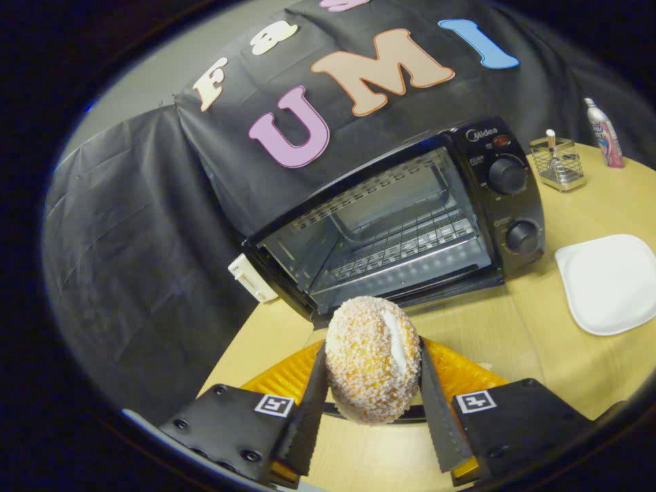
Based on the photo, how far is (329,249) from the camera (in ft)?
1.316

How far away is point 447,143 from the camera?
5.96 inches

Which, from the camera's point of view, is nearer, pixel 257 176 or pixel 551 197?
pixel 551 197

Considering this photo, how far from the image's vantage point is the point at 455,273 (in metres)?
0.227

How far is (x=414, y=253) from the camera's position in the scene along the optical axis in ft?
0.960

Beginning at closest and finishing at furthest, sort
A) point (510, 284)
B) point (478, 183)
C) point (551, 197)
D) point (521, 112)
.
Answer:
point (478, 183) < point (510, 284) < point (551, 197) < point (521, 112)

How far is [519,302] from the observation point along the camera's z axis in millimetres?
165

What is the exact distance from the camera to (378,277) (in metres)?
0.304

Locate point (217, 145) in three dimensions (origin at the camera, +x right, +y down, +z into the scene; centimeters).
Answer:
(-52.1, -50.4, 81.7)

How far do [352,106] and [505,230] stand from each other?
617mm

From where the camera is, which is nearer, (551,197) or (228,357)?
(551,197)

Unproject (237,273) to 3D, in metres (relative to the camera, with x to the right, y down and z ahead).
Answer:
(-0.254, 0.083, 0.580)

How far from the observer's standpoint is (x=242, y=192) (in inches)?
35.33

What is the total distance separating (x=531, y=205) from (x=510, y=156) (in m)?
0.060

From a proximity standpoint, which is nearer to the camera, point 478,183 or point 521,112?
point 478,183

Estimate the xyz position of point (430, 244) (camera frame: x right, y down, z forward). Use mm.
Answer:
(142, -3, 289)

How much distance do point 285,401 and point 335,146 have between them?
731mm

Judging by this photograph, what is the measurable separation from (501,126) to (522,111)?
57.5cm

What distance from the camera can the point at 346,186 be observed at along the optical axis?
8.07 inches

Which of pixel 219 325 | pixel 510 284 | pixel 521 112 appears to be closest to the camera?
pixel 510 284

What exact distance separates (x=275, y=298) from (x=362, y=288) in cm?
35.5

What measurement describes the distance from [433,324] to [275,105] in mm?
854

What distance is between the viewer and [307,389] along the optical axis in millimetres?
79
